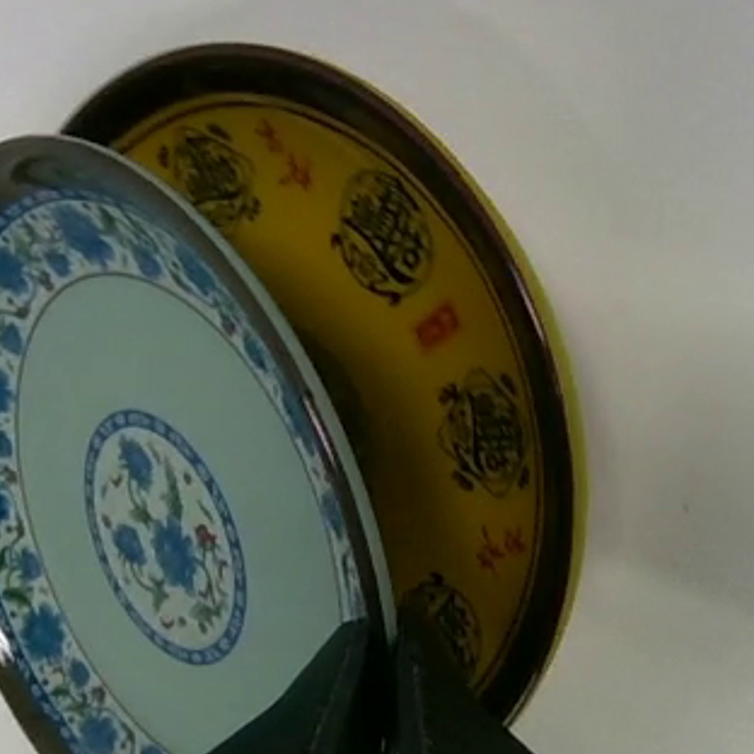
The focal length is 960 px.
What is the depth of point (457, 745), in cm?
9.0
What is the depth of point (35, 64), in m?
0.230
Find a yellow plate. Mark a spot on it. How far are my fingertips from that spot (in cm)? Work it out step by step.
Where the fingertips would meet: at (389, 640), depth ≈ 14.9 cm
Yellow plate: at (404, 286), depth ≈ 16.6 cm
Ahead = object depth - fingertip depth = 16.6 - 14.9 = 1.7 cm
Right of the fingertips ≈ 0.2 cm
Down from the fingertips ≈ -5.9 cm
Total distance = √(ahead² + right² + down²) = √(1.7² + 0.2² + (-5.9)²) = 6.1 cm
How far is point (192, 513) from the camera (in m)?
0.183
